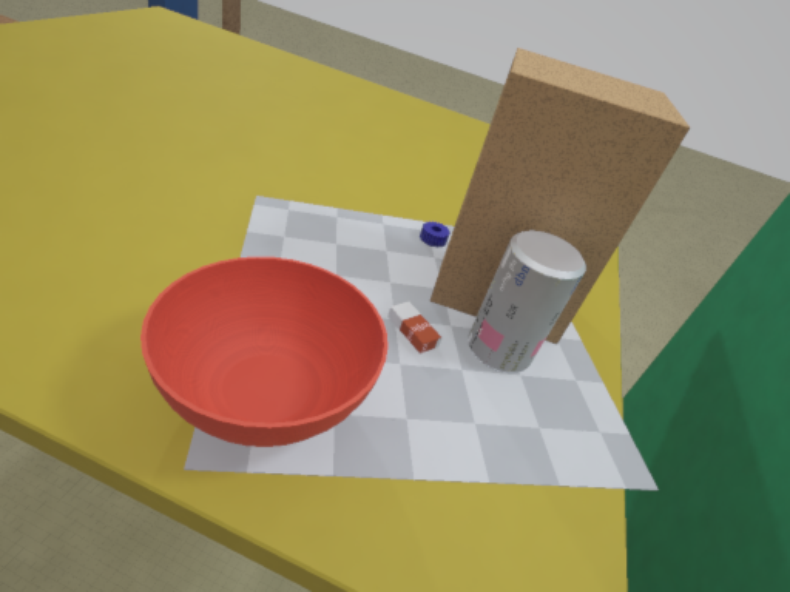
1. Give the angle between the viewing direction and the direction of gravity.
52°.
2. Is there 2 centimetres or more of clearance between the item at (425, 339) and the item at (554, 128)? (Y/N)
Y.
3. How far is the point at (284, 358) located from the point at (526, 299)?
21 centimetres.
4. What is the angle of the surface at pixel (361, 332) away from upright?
20°.
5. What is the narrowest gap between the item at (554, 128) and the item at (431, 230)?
1 centimetre.
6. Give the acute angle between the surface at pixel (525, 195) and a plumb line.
0°.
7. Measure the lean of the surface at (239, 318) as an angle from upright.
40°.
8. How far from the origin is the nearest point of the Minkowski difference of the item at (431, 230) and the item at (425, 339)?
13 centimetres.
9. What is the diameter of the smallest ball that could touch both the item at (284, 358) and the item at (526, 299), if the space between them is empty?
11 centimetres.
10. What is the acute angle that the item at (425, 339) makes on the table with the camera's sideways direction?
55°.
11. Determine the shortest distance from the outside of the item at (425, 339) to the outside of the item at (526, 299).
3 centimetres.
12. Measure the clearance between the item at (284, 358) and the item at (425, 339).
7 centimetres.
